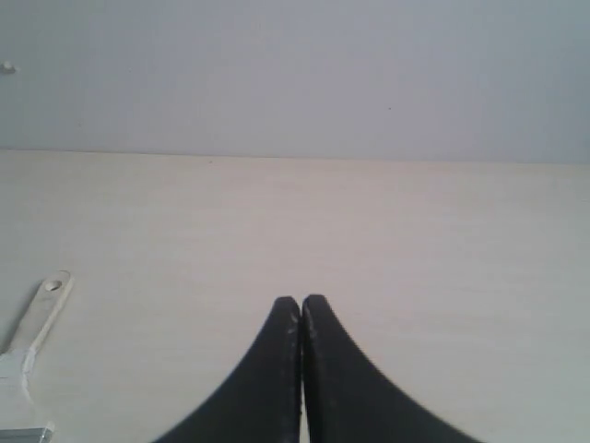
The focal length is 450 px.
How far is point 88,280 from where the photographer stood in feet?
1.438

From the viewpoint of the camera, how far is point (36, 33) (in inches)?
24.44

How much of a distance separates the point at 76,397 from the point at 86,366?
27 mm

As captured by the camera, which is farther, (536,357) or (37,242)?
(37,242)

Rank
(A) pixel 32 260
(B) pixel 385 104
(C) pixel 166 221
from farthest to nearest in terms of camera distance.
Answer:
(B) pixel 385 104 > (C) pixel 166 221 > (A) pixel 32 260

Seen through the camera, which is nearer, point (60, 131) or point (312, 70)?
point (312, 70)

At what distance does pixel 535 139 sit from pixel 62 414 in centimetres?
65.4

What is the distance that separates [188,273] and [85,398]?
0.485 feet

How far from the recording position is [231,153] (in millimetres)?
693

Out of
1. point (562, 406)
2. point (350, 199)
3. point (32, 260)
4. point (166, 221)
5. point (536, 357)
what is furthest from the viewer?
point (350, 199)

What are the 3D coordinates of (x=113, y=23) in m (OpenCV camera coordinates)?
(-0.238, -0.238, 0.607)

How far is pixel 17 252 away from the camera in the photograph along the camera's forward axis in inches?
18.63

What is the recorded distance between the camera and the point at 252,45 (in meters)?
0.610

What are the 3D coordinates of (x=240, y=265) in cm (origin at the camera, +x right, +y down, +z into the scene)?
(-5.4, 6.3, 46.1)

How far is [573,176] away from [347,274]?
1.362 feet

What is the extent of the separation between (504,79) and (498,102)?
32 millimetres

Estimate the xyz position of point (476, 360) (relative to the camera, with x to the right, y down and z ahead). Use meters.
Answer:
(0.145, 0.125, 0.364)

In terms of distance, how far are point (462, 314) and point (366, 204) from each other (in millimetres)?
202

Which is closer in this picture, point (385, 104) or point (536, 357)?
point (536, 357)

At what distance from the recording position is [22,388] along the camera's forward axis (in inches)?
12.96

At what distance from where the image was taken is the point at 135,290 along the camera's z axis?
426 millimetres

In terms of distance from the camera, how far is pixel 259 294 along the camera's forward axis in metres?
0.424

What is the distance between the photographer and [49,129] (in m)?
0.693
